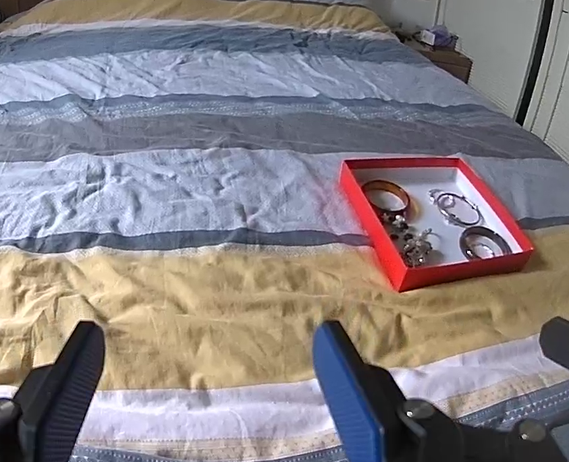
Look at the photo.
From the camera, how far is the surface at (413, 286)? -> 43.2 centimetres.
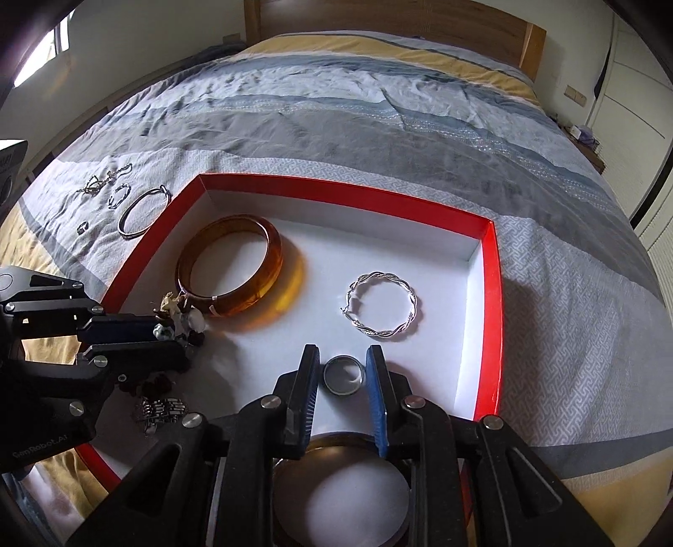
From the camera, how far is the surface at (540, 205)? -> 20.4 centimetres.
